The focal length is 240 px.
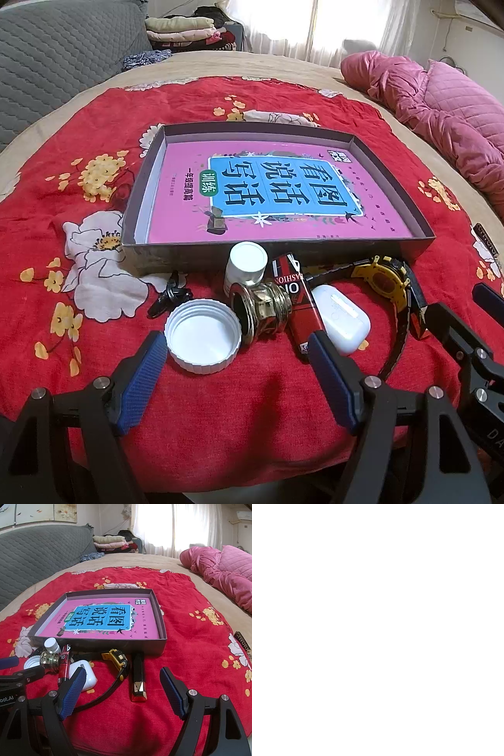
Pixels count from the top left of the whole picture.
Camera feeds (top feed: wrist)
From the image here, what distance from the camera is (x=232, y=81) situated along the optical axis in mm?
547

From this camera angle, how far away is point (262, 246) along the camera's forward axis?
0.570 ft

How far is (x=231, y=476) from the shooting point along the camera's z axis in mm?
98

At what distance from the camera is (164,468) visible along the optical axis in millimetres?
94

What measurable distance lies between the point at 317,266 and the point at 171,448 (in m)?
0.18

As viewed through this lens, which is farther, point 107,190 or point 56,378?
point 107,190

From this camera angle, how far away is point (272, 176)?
0.27 metres

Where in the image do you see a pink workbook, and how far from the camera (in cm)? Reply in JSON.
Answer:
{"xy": [272, 194], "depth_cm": 25.0}

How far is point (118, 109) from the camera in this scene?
40.3 cm

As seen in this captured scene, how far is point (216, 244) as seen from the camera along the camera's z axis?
16.6 centimetres

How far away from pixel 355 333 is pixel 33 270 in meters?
0.29

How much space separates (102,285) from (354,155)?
0.38m

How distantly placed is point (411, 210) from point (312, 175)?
133 mm

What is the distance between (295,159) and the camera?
308mm

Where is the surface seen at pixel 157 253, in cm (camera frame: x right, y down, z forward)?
(-6.9, 0.0, 16.4)

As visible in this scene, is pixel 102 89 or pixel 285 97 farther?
pixel 102 89

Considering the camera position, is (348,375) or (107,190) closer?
(348,375)

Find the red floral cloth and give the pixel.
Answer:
(20, 217)

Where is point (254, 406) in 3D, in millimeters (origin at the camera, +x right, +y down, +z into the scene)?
(3, 98, 129)

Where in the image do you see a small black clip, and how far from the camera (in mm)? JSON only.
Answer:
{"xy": [170, 293], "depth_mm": 166}
